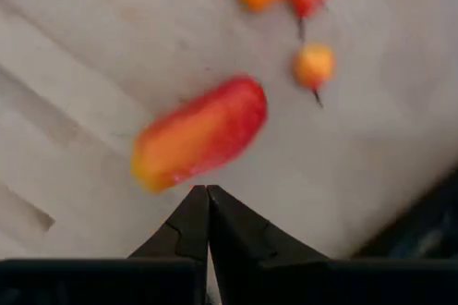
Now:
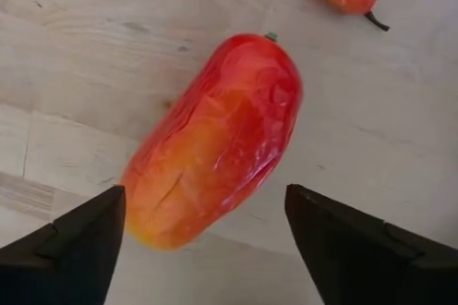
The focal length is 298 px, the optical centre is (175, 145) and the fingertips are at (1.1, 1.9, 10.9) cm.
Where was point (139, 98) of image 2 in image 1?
[168, 89]
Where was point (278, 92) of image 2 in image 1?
[253, 115]
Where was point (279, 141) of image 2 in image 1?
[244, 141]
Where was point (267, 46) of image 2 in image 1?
[256, 88]
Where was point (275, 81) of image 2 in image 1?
[254, 109]
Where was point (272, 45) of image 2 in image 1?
[259, 89]
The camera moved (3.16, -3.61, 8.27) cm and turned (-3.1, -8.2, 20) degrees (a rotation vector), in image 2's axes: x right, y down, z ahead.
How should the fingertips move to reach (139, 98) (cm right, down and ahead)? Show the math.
In image 1: (168, 89)
Lens distortion: small
With the camera's turn undone = (168, 89) rotated by (3.1, 8.2, -20) degrees = (188, 71)
Parallax in x = 188 - 139 = 49 px
Pixels from centre = 188 - 175 = 13 px
Depth = (focal length * move right - pixels from centre * move ahead) / parallax = (298 * 3.16 - 13 * 8.27) / 49 = (941.68 - 107.51) / 49 = 834.17 / 49 = 17.0 cm
Right of the camera = (x - centre x) * depth / focal length = (139 - 175) * 17.0 / 298 = -2.1 cm
Down from the camera = (y - centre y) * depth / focal length = (98 - 145) * 17.0 / 298 = -2.7 cm
Offset = (right, down, depth) - fingertips = (-2.1, -2.7, 17.0) - (1.1, 1.9, 10.9) = (-3.2, -4.6, 6.1) cm
Between the fingers? no
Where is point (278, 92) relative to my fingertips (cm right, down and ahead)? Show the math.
In image 1: (253, 115)
Lens distortion: small
With the camera's turn undone = (253, 115) rotated by (3.1, 8.2, -20) degrees = (282, 63)
Parallax in y = 63 - 92 = -29 px
Pixels from centre = 63 - 145 = -82 px
Depth = (focal length * move down - pixels from centre * move ahead) / parallax = (298 * (-3.61) - (-82) * 8.27) / (-29) = (-1075.78 - (-678.14)) / (-29) = -397.64 / (-29) = 13.7 cm
Right of the camera = (x - centre x) * depth / focal length = (278 - 175) * 13.7 / 298 = 4.7 cm
Down from the camera = (y - centre y) * depth / focal length = (92 - 145) * 13.7 / 298 = -2.4 cm
Offset = (right, down, depth) - fingertips = (4.7, -2.4, 13.7) - (1.1, 1.9, 10.9) = (3.6, -4.3, 2.8) cm
Between the fingers? no
